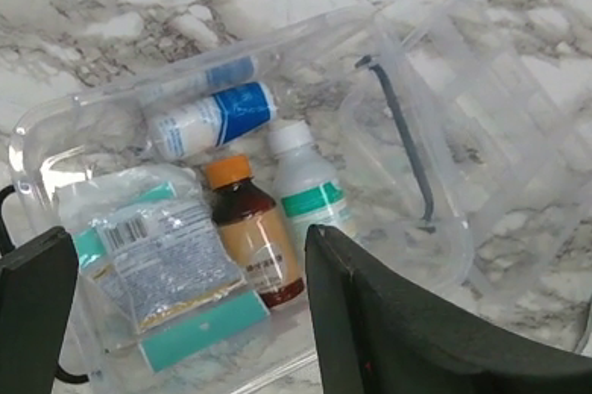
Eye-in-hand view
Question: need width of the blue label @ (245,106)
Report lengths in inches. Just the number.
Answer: 1.3

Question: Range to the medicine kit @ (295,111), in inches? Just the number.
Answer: 17.3

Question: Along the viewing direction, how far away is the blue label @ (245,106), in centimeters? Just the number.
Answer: 39.2

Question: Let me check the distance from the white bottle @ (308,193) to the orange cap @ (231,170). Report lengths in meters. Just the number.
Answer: 0.053

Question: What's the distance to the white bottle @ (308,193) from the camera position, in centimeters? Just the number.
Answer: 38.8

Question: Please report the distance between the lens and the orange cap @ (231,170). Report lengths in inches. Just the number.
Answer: 15.1

